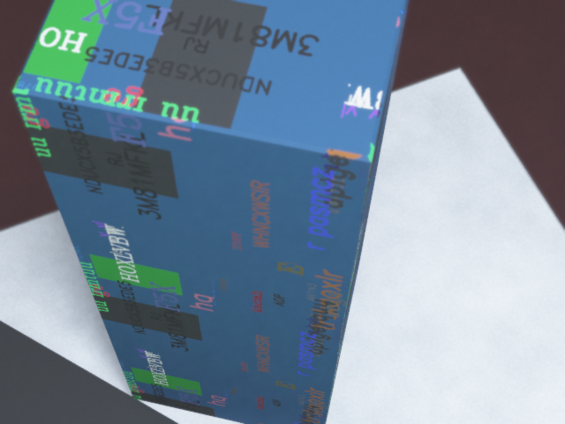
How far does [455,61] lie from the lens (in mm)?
1429

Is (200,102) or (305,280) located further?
(305,280)

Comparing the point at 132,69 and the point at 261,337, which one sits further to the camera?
the point at 261,337

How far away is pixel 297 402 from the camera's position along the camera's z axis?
1.069 feet

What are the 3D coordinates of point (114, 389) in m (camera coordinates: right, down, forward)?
(-0.064, 0.068, 0.369)

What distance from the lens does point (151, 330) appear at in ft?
0.97

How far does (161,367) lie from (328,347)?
0.07m

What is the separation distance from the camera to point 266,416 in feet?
1.14

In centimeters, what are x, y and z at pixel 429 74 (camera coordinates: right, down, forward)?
(21.6, -20.2, 141.6)

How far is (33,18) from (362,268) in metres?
1.18

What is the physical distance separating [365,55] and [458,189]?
8.93 inches

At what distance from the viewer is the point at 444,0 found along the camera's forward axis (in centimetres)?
148.5

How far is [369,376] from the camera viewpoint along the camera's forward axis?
375 mm

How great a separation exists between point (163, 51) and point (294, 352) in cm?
11.8

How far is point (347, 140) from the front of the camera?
0.19m

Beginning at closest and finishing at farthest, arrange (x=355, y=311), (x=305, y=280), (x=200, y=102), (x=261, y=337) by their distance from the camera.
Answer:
(x=200, y=102)
(x=305, y=280)
(x=261, y=337)
(x=355, y=311)

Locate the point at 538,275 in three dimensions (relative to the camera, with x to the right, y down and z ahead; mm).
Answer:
(106, 26, 397)

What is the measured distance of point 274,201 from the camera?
209 millimetres

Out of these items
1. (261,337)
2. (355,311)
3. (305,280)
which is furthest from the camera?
(355,311)

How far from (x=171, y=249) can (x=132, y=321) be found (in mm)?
59

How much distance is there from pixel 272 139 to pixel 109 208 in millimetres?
59

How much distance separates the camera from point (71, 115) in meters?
0.20

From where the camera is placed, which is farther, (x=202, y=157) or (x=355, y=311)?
(x=355, y=311)
